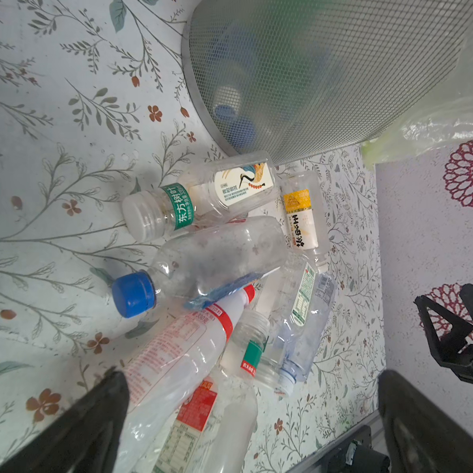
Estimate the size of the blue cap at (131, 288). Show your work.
Real span ≈ 3.0 cm
Endpoints: (126, 275), (140, 313)
Apparent span = √((140 − 126)² + (313 − 275)²) = 40 px
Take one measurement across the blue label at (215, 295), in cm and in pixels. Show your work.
Real span ≈ 8.1 cm
Endpoints: (187, 309), (262, 274)
Apparent span = √((262 − 187)² + (309 − 274)²) = 83 px
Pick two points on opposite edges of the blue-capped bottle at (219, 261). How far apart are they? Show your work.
Real span ≈ 18.1 cm
Endpoints: (114, 301), (284, 238)
Apparent span = √((284 − 114)² + (301 − 238)²) = 181 px
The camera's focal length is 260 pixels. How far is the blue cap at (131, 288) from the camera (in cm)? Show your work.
Distance = focal length × real span ÷ apparent span = 260 × 3.0 ÷ 40 = 19.5 cm
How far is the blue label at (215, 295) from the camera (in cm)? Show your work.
Distance = focal length × real span ÷ apparent span = 260 × 8.1 ÷ 83 = 25.4 cm
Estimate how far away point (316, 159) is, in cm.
54.0
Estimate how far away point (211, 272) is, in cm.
23.0
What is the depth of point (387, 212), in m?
0.849
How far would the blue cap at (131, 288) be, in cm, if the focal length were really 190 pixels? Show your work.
Distance = focal length × real span ÷ apparent span = 190 × 3.0 ÷ 40 = 14.2 cm
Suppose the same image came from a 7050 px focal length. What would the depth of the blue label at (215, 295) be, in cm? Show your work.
Distance = focal length × real span ÷ apparent span = 7050 × 8.1 ÷ 83 = 688.0 cm
